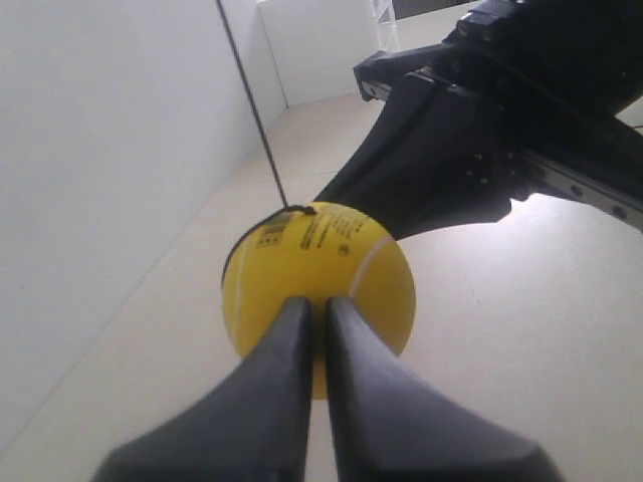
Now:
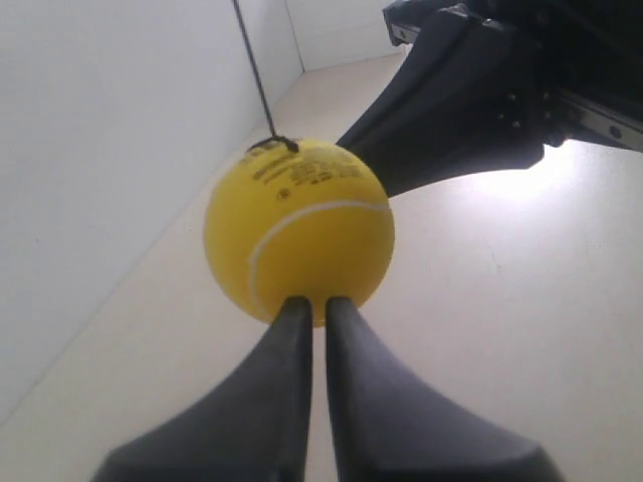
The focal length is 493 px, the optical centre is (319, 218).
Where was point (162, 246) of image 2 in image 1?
[149, 286]
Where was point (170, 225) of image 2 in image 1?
[157, 264]
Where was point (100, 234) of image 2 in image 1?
[88, 276]
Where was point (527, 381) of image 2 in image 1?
[506, 418]
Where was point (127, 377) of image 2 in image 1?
[114, 422]
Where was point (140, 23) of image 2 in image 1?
[127, 69]
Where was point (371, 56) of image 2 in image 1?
[353, 91]
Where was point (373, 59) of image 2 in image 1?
[355, 94]
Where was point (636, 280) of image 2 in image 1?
[607, 315]
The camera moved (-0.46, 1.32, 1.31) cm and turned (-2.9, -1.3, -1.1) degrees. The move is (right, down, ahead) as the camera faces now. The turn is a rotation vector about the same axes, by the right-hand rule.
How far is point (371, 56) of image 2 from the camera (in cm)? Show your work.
In image 1: (353, 91)
Lens distortion: small
With the camera's turn undone = (353, 91) rotated by (2.9, 1.3, 1.1) degrees = (368, 65)
Shift in y = 65 - 56 = 9 px, too small to triangulate
Estimated depth ≈ 100.1 cm
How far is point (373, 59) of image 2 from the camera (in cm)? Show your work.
In image 1: (355, 94)
Lens distortion: small
With the camera's turn undone = (355, 94) rotated by (2.9, 1.3, 1.1) degrees = (370, 68)
Shift in y = 68 - 59 = 9 px, too small to triangulate
Estimated depth ≈ 97.9 cm
